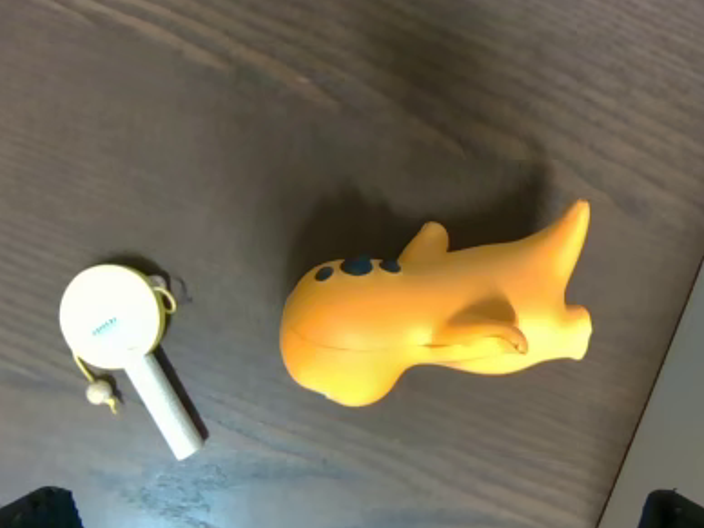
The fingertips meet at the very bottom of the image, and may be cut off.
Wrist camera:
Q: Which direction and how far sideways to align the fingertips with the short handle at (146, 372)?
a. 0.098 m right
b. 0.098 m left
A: b.
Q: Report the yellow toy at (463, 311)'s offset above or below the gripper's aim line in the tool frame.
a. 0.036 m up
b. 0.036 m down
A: b.
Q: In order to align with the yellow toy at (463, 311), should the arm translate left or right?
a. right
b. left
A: a.
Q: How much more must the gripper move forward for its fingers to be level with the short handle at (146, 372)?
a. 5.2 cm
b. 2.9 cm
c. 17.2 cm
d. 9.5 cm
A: c.
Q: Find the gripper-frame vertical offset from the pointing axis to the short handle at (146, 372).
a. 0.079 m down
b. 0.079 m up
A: a.
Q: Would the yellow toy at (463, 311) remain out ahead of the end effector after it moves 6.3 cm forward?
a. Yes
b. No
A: a.
